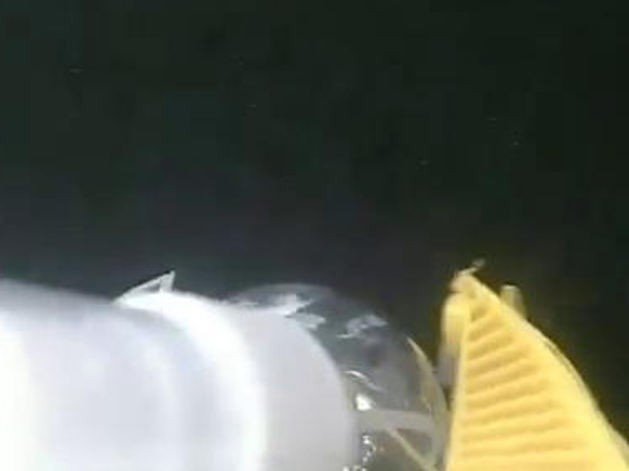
(1) depth check: the spot at pixel <628, 172> vs the spot at pixel <308, 17>, which is farther
Solution: The spot at pixel <308, 17>
(2) Camera distance of the spot at pixel <272, 97>?
Solution: 0.208 metres
(3) How much distance separates the camera from the spot at pixel <25, 207>?
Solution: 0.211 metres
(4) Estimate the real-world distance between the spot at pixel <628, 172> and the spot at pixel <272, 97>.
Solution: 0.093 metres
(5) What's the camera depth reading for the spot at pixel <89, 5>?
Solution: 0.232 metres
(6) Quick one: depth of the spot at pixel <172, 77>?
Solution: 0.217 metres
(7) The spot at pixel <400, 59> is how far from the camera?
Solution: 0.205 metres
